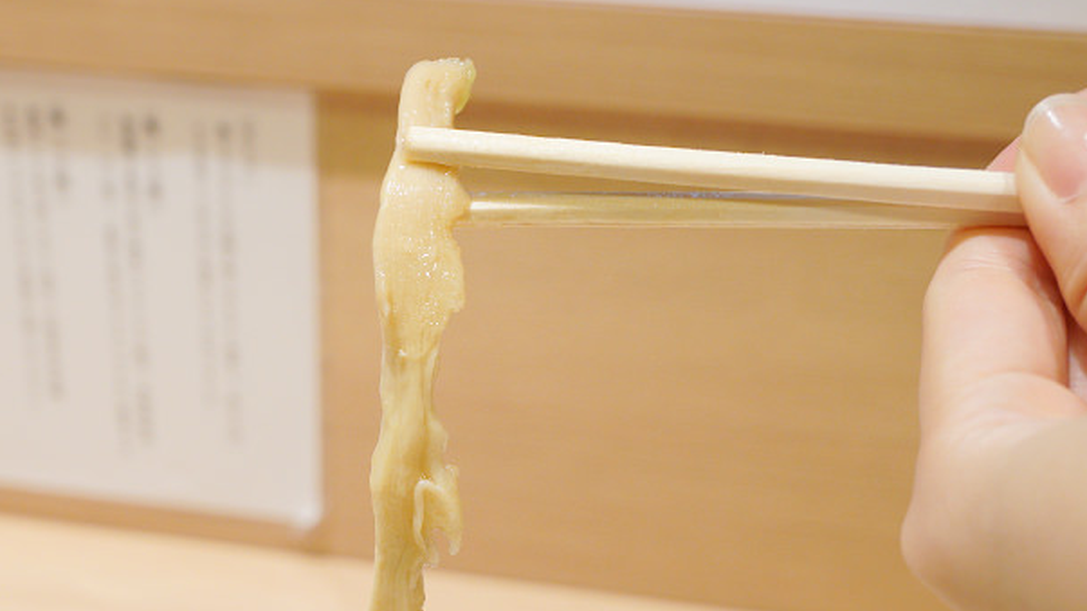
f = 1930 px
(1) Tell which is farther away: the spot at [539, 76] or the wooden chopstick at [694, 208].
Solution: the spot at [539, 76]
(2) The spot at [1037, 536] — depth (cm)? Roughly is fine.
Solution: 27 cm
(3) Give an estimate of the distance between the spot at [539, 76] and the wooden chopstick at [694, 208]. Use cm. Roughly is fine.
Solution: 12 cm
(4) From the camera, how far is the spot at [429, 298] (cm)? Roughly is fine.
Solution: 31 cm
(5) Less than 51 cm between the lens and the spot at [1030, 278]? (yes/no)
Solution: yes
